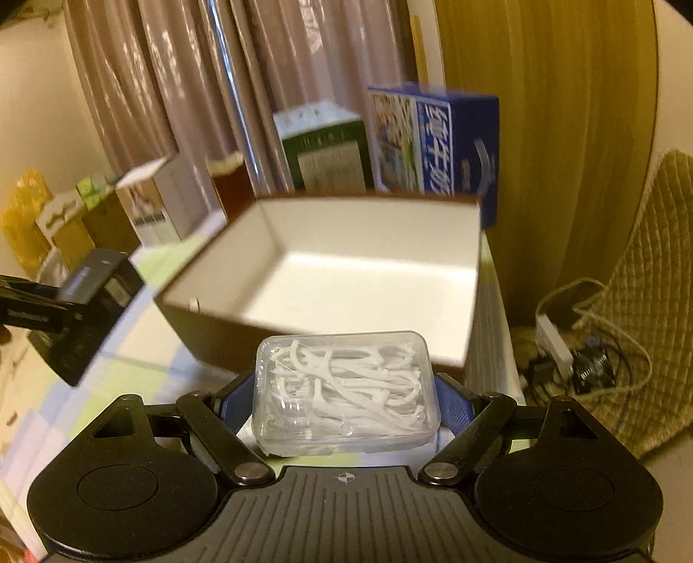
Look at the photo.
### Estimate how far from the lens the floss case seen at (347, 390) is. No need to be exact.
12 cm

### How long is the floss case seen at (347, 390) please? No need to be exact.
7 cm

